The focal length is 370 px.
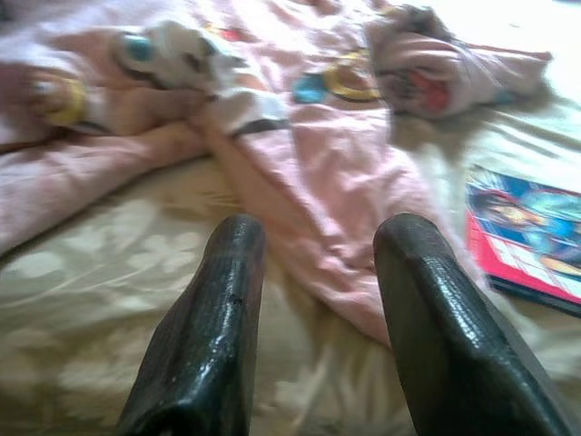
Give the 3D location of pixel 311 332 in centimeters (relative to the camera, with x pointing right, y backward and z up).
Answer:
(1.3, -24.9, -7.9)

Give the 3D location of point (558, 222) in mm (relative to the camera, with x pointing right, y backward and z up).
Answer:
(237, -320, -5)

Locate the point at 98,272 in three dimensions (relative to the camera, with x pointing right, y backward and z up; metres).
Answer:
(-0.141, -0.264, -0.040)

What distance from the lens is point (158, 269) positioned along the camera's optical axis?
0.270 m

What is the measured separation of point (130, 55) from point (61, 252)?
17.9 centimetres

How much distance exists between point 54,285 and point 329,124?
0.247 meters

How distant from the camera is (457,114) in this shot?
442 millimetres

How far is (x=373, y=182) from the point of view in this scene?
0.280 meters

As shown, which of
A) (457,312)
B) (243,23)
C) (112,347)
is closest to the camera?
(457,312)

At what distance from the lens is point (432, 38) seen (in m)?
0.410

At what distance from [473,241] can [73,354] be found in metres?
0.311

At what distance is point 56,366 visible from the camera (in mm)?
244

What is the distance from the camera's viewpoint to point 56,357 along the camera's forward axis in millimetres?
245

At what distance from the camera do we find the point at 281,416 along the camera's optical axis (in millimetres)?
240

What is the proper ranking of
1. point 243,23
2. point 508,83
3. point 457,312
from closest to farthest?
point 457,312 < point 508,83 < point 243,23

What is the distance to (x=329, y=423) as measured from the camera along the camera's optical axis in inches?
9.36

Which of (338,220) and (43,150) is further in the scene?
(43,150)

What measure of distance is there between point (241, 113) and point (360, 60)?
0.137 metres

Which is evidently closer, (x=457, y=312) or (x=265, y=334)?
(x=457, y=312)

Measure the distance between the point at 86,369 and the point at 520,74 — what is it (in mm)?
572

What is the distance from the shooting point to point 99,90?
321mm

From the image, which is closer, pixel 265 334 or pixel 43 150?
pixel 265 334

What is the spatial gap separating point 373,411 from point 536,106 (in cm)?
45.2
